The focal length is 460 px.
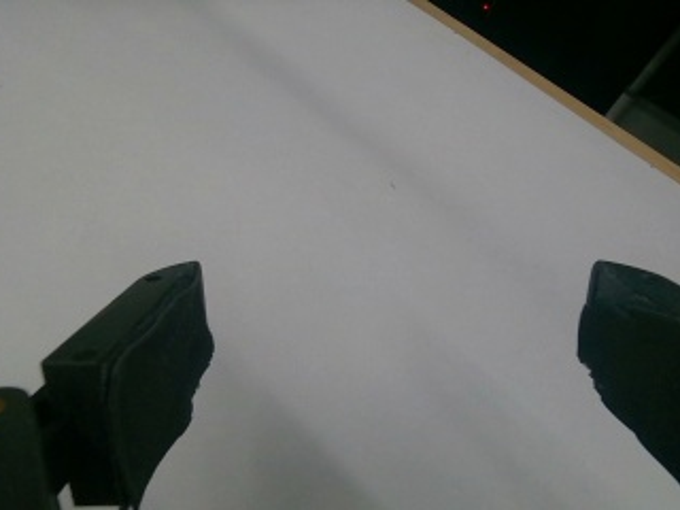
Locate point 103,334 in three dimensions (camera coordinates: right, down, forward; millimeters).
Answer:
(-34, 12, 67)

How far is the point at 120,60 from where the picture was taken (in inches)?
9.13

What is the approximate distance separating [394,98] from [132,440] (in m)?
0.268

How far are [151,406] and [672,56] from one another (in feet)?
5.693

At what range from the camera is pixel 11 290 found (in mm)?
138

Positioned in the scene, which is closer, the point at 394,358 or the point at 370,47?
the point at 394,358

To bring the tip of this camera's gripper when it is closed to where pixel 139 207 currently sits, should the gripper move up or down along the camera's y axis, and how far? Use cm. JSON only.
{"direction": "up", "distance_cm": 2.4}

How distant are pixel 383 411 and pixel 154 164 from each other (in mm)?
132

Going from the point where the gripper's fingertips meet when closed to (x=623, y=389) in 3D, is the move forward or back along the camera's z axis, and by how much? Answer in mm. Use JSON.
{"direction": "back", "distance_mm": 31}

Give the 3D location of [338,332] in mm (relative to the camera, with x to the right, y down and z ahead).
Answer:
(0, 27, 163)

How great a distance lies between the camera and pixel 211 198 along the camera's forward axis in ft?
0.616

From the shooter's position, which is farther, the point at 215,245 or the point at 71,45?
the point at 71,45

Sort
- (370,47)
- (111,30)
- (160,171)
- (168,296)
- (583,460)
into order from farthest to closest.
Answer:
(370,47) > (111,30) > (160,171) > (583,460) > (168,296)

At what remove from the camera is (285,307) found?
0.164 meters

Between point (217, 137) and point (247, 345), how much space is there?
10.9 centimetres

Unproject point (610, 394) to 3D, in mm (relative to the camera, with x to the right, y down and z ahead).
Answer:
(50, 26, 84)

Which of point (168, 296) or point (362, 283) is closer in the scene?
point (168, 296)

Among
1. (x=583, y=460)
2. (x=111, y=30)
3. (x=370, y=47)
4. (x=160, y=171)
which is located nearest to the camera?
(x=583, y=460)

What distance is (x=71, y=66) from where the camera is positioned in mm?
218

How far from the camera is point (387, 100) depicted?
28.9 centimetres

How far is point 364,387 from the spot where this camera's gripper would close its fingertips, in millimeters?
54

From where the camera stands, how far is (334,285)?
0.579ft

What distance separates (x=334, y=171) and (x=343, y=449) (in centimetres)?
13.2

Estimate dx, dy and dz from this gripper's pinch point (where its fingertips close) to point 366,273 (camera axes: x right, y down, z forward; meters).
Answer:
(-0.001, 0.001, 0.073)

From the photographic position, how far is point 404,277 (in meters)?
0.190

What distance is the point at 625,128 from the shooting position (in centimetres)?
148.7

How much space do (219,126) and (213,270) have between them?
0.088 metres
